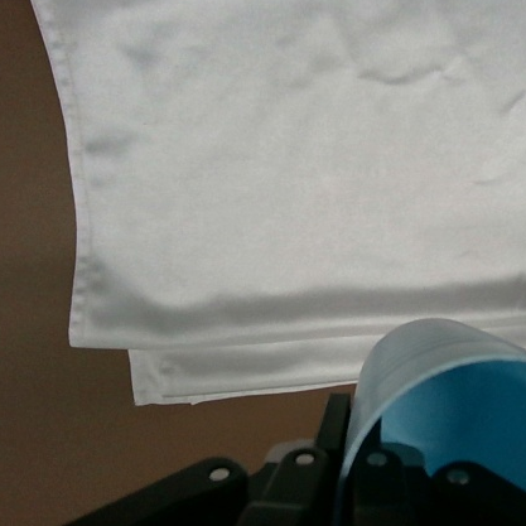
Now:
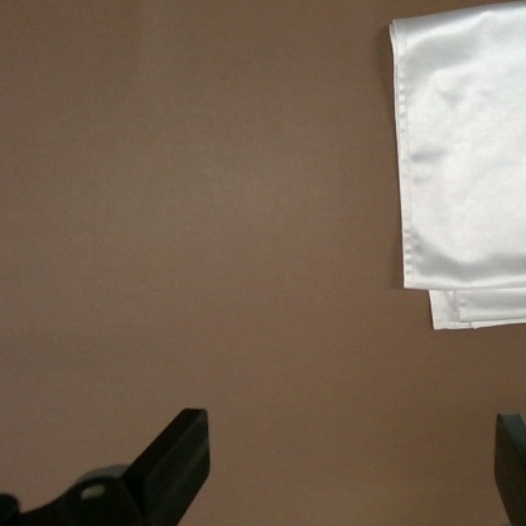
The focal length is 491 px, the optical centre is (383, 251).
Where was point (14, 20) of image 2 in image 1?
out of view
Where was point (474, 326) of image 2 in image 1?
[192, 400]
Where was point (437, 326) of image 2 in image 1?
[139, 400]
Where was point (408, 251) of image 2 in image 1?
[80, 291]
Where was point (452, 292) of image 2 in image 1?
[153, 351]
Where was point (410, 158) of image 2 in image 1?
[84, 148]
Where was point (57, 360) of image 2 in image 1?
out of view
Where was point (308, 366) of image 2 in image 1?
out of view
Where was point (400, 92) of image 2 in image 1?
[53, 45]
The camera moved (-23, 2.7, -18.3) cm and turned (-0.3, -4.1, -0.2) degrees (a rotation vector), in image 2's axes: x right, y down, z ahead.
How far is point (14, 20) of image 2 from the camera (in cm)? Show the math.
Match in image 1: out of view, so can't triangulate
Depth by eye ≈ 56.9 cm
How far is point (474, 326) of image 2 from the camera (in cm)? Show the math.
Match in image 1: (192, 400)
Lens distortion: small
With the camera's turn undone = (192, 400) rotated by (0.3, 4.1, 0.2) degrees = (231, 393)
Disparity in x = 231 - 474 = -243 px
Pixels from centre = 231 - 383 = -152 px
Depth = (focal length × move right - pixels from centre × move ahead) / disparity = (491 × (-23) - (-152) × (-18.3)) / (-243) = (-11293 - 2781.6) / (-243) = -14074.6 / (-243) = 57.9 cm
